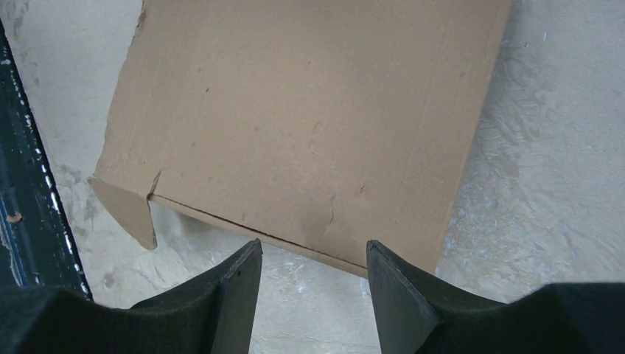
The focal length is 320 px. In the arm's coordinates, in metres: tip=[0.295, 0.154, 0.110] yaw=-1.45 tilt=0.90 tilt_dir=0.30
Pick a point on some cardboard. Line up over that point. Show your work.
Cardboard: pixel (295, 106)
Spot straight below the gripper: (329, 230)
Offset right in the image ≈ -0.020 m
Offset up in the image ≈ 0.075 m
Image right, in the arm's axes = (cos(yaw), sin(yaw)) = (cos(-1.45), sin(-1.45)) = (0.121, -0.993)
Image up, in the arm's axes = (-sin(yaw), cos(yaw)) = (0.993, 0.121)
Move = offset right × image right + offset up × image up = -0.020 × (0.121, -0.993) + 0.075 × (0.993, 0.121) = (0.072, 0.029) m
Target = tip + move = (0.295, 0.154) + (0.072, 0.029) = (0.367, 0.183) m
Length of the move = √(0.072² + 0.029²) = 0.078 m
Lined up before the move (within 0.02 m)? 0.078 ≥ 0.02, so no
